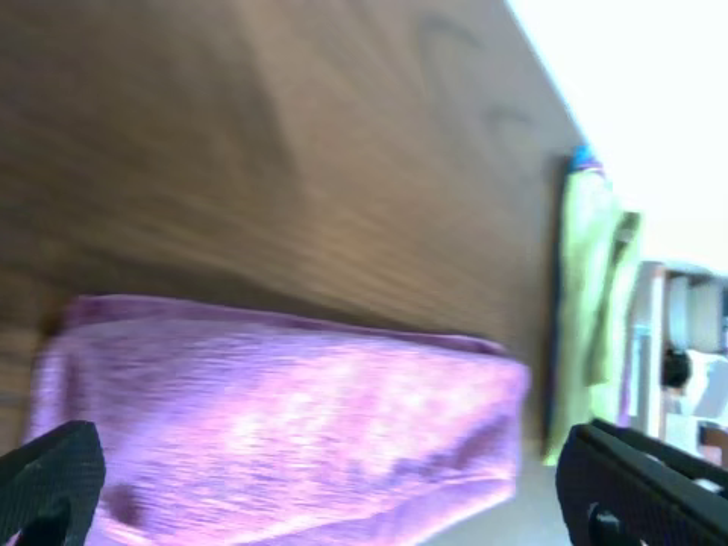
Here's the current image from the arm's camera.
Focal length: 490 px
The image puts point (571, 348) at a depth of 50 centimetres.
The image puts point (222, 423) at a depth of 16 centimetres.
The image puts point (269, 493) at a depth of 18 centimetres.
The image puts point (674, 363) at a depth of 128 centimetres.
